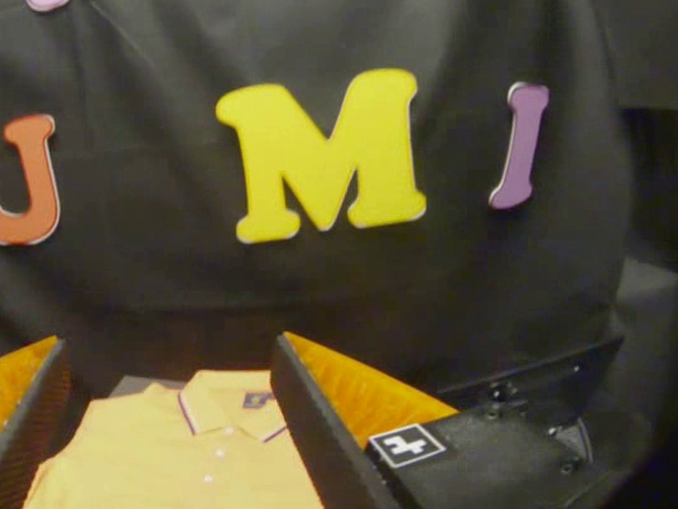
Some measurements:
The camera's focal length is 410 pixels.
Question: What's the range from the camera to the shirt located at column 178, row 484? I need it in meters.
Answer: 0.366 m

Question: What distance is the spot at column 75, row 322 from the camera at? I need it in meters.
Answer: 0.781 m

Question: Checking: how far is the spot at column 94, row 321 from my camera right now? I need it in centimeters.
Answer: 78.6 cm

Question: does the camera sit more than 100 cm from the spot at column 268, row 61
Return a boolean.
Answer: false

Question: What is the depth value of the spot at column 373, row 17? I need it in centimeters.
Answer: 62.6 cm

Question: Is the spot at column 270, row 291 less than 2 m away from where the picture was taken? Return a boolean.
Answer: true

